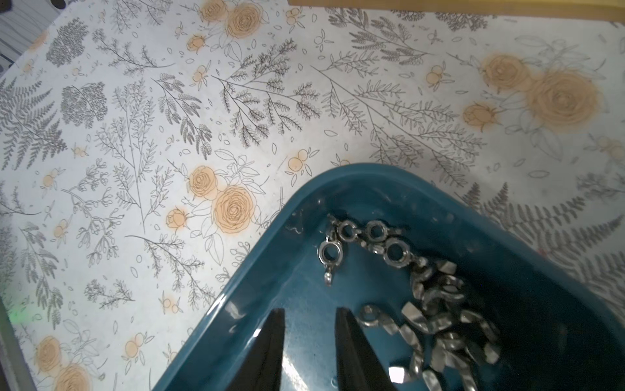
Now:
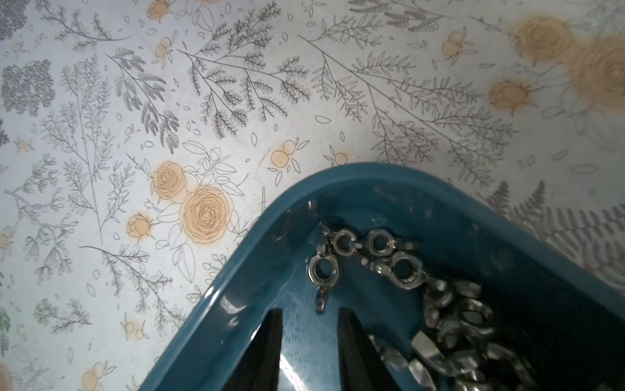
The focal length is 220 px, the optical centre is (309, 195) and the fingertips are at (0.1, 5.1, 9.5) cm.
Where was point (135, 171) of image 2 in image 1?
[174, 174]
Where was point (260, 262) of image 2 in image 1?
[277, 249]
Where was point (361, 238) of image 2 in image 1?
[361, 226]
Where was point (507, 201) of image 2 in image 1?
[478, 199]
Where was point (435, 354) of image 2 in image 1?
[419, 316]
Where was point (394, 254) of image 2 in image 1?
[387, 239]
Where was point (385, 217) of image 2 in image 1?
[381, 210]
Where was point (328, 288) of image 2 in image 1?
[334, 267]
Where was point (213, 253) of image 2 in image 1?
[239, 241]
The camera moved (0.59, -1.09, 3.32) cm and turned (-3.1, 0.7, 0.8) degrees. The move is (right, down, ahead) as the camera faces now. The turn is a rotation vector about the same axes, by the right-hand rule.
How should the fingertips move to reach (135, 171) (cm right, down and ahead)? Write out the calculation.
In image 1: (174, 174)
Lens distortion: small
With the camera's turn undone = (174, 174) rotated by (3.1, -0.7, -0.8) degrees = (169, 164)
Shift in x = 169 - 135 = 34 px
Pixels from centre = 169 - 309 = -140 px
Depth = (focal length * move right - pixels from centre * move ahead) / shift = (220 * 0.59 - (-140) * 3.32) / 34 = (129.8 - (-464.8)) / 34 = 594.6 / 34 = 17.5 cm
Right of the camera = (x - centre x) * depth / focal length = (135 - 309) * 17.5 / 220 = -13.8 cm
Down from the camera = (y - centre y) * depth / focal length = (171 - 195) * 17.5 / 220 = -1.9 cm
From the fingertips = (right, down, depth) - fingertips = (-13.8, -1.9, 17.5) - (0.1, 5.1, 9.5) = (-13.9, -7.0, 8.0) cm
Would the fingertips close on that exact spot? no
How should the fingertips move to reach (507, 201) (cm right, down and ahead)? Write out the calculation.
In image 1: (478, 199)
Lens distortion: small
With the camera's turn undone = (478, 199) rotated by (3.1, -0.7, -0.8) degrees = (474, 185)
Shift in x = 474 - 507 = -33 px
Pixels from centre = 474 - 309 = 165 px
Depth = (focal length * move right - pixels from centre * move ahead) / shift = (220 * 0.59 - 165 * 3.32) / (-33) = (129.8 - 547.8) / (-33) = -418 / (-33) = 12.7 cm
Right of the camera = (x - centre x) * depth / focal length = (507 - 309) * 12.7 / 220 = 11.4 cm
Down from the camera = (y - centre y) * depth / focal length = (201 - 195) * 12.7 / 220 = 0.3 cm
From the fingertips = (right, down, depth) - fingertips = (11.4, 0.3, 12.7) - (0.1, 5.1, 9.5) = (11.3, -4.8, 3.2) cm
Would the fingertips close on that exact spot? no
